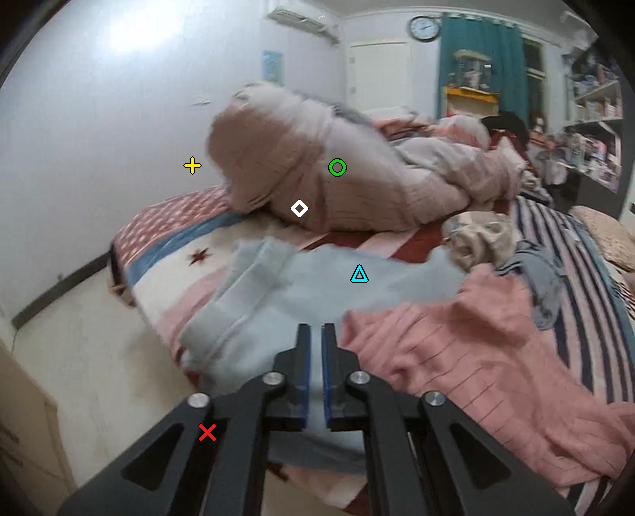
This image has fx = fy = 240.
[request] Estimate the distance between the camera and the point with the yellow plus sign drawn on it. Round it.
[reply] 1.69 metres.
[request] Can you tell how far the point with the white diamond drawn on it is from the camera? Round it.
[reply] 0.45 metres.
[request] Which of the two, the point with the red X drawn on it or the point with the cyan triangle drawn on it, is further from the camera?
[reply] The point with the cyan triangle drawn on it.
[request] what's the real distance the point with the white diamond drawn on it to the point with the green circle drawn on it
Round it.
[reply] 0.11 metres.
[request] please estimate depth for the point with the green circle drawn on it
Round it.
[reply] 0.41 metres.
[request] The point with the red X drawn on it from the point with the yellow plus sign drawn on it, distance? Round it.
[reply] 2.10 metres.
